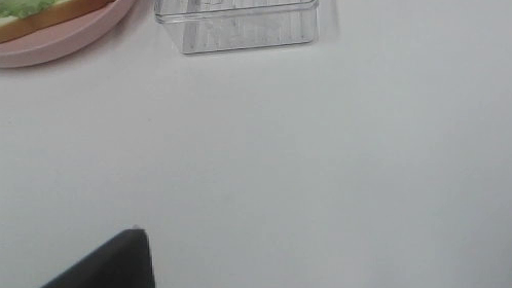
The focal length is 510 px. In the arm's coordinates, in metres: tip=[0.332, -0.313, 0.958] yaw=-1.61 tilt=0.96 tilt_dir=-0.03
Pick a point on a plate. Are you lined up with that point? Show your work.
Plate: at (50, 43)
Going straight down, the gripper lands: below the picture
Offset right in the picture ≈ -0.224 m
Offset up in the picture ≈ 0.256 m
Picture right, in the arm's axes = (cos(yaw), sin(yaw)) = (cos(-1.61), sin(-1.61)) = (-0.039, -0.999)
Picture up, in the arm's axes = (-sin(yaw), cos(yaw)) = (0.999, -0.039)
Move = offset right × picture right + offset up × picture up = -0.224 × (-0.039, -0.999) + 0.256 × (0.999, -0.039) = (0.264, 0.214) m
New position = tip + move = (0.332, -0.313) + (0.264, 0.214) = (0.596, -0.099) m
Length of the move = √(0.264² + 0.214²) = 0.340 m
Lined up (within 0.02 m)? 0.340 ≥ 0.02, so no
